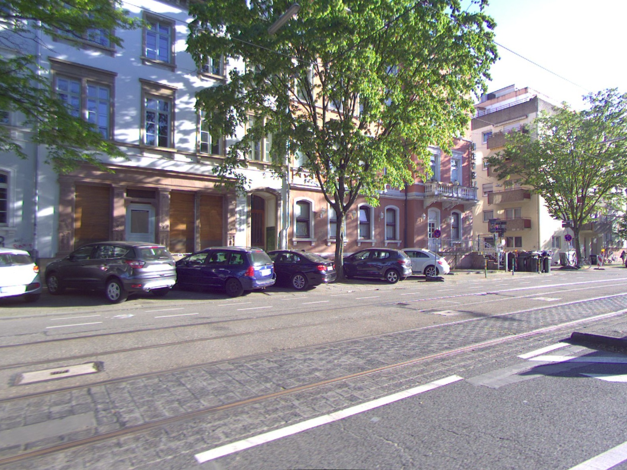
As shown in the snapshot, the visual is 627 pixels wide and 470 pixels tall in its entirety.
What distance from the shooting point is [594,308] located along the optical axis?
28.2 feet

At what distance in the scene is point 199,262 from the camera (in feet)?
44.0

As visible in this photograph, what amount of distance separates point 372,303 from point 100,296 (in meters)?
8.15

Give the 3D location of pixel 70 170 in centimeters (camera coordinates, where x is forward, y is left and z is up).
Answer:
(1578, 963, 245)

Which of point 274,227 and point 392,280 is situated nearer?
point 392,280

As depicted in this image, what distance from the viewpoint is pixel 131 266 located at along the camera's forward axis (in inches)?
440

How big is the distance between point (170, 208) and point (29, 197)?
517 centimetres

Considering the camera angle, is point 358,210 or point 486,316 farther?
point 358,210

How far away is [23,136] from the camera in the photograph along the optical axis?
1510cm

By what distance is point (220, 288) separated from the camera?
13.9m

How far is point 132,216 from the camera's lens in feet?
57.4

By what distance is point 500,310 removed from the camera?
848 cm

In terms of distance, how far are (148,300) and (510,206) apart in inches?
1461

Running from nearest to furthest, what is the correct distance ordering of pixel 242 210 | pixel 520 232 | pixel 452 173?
pixel 242 210 < pixel 452 173 < pixel 520 232

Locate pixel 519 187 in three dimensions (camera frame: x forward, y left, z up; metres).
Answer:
(36.20, -19.70, 4.44)

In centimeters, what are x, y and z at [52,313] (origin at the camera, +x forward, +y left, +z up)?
(962, 631, -183)

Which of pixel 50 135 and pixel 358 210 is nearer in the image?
pixel 50 135

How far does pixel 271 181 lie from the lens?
68.1 ft

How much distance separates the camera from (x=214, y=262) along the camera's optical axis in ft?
43.2

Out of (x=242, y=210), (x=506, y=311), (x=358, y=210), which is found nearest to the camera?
(x=506, y=311)

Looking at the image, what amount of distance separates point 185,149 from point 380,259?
405 inches

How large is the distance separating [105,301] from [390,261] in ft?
37.0

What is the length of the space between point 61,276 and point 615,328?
14.2m
